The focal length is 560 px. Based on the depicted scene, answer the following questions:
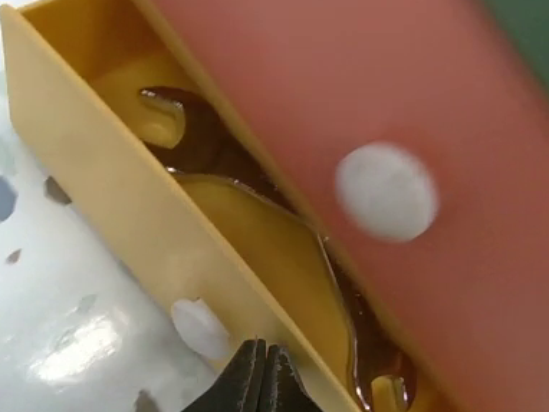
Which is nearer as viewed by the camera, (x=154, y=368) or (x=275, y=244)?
(x=154, y=368)

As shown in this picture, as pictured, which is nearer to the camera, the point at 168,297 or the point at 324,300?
the point at 168,297

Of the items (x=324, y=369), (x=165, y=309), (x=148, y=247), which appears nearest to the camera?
(x=324, y=369)

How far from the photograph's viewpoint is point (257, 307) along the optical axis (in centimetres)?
14.3

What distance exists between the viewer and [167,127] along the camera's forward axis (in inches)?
8.30

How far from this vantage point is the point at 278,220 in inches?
8.49

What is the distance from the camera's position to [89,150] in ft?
0.522

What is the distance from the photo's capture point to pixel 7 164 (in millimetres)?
197

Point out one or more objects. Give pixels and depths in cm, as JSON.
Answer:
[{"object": "yellow drawer", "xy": [102, 160], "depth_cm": 15.7}]

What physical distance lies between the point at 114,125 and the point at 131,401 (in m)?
0.098

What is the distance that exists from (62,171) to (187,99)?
5.1cm

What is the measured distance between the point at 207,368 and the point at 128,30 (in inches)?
4.75

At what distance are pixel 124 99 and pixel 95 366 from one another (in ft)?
0.314

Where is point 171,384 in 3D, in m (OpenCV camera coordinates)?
(-0.036, 0.063, 0.193)

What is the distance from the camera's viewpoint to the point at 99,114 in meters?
0.142

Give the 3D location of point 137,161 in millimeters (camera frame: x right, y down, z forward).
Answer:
(-34, -11, 144)

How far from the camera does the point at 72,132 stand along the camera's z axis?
0.160m

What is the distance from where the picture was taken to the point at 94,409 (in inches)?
7.12
